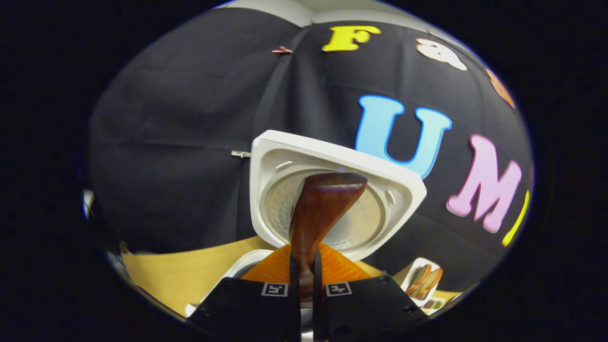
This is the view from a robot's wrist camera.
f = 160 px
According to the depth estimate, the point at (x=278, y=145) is 16.4 cm from the camera.
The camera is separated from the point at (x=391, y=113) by 43.6 cm.
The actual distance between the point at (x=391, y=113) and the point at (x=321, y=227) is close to 54.0 cm.
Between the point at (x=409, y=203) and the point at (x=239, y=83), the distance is 93.3 cm.
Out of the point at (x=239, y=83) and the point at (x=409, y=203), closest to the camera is the point at (x=409, y=203).
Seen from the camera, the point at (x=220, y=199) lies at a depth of 81.2 cm.
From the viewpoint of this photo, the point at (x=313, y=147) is 16.3 cm away.
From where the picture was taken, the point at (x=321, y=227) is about 8.5 cm away.
